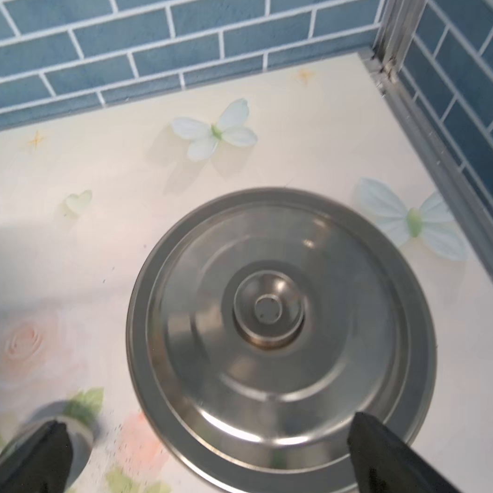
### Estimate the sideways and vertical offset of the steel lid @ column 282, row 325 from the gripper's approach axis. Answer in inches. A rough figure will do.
3 in right, 3 in down

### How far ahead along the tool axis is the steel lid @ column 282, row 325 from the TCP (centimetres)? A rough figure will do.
15 cm

